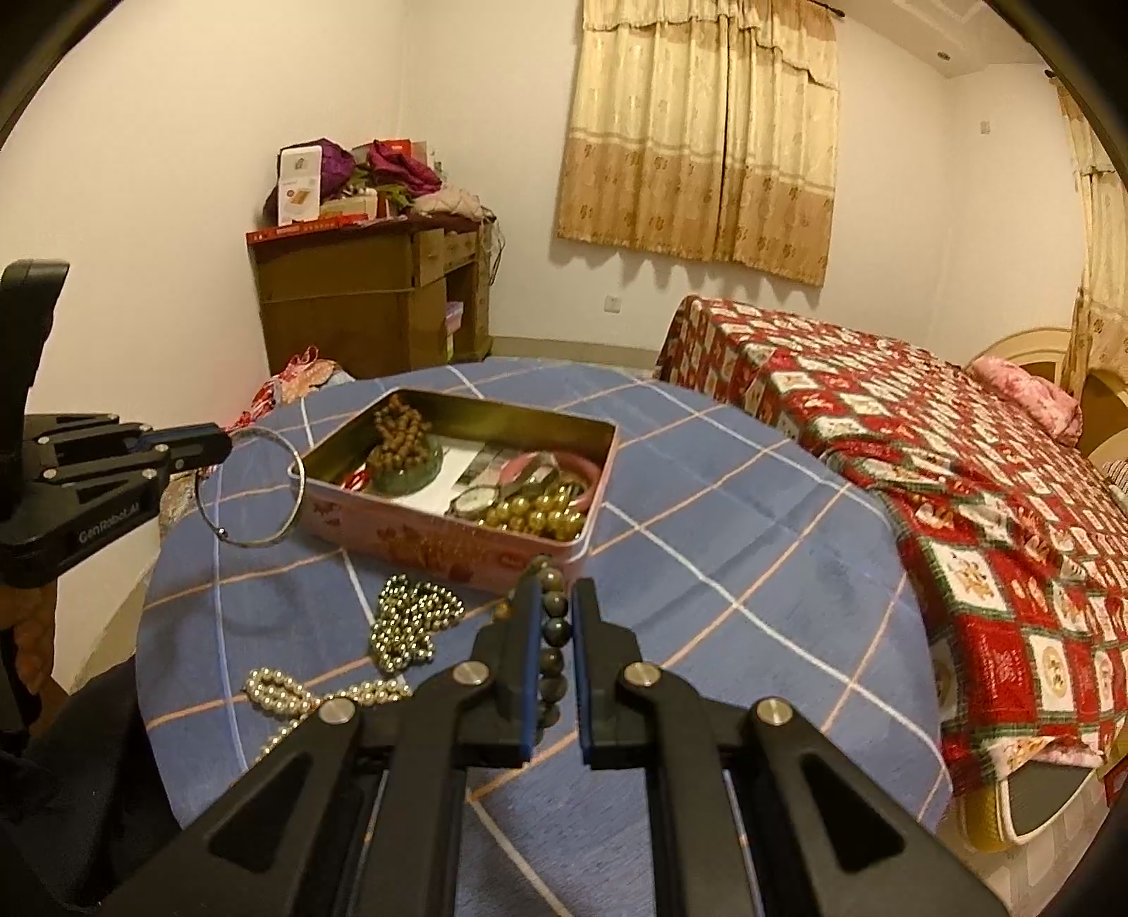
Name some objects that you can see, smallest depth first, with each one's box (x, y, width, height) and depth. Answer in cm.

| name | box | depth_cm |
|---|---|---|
| white pearl necklace | [243, 669, 169, 94] | 16.0 |
| silver bead necklace | [243, 574, 222, 189] | 20.0 |
| pink metal tin box | [300, 389, 319, 206] | 23.1 |
| pink bangle | [499, 452, 102, 60] | 34.6 |
| wooden desk | [249, 217, 243, 161] | 113.0 |

